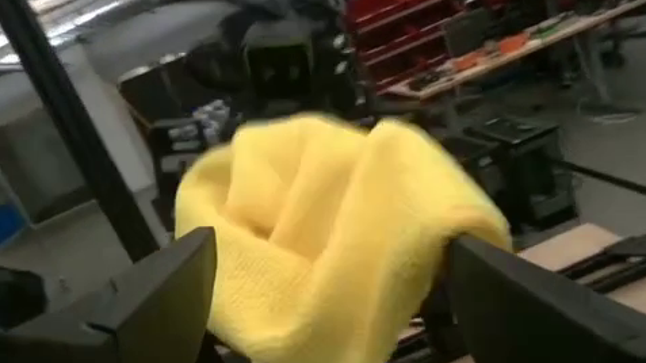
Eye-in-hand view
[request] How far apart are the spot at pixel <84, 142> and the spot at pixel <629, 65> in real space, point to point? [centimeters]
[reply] approx 473.1 cm
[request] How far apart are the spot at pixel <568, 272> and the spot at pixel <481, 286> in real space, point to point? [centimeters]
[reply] approx 81.6 cm
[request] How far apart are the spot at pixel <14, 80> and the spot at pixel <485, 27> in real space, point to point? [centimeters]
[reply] approx 435.5 cm
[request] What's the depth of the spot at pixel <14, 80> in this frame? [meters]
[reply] 4.066 m from the camera.
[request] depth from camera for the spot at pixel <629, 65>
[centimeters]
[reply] Maybe 404.7 cm.
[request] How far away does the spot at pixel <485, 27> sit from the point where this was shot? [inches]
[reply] Somewhere near 135.8 in.
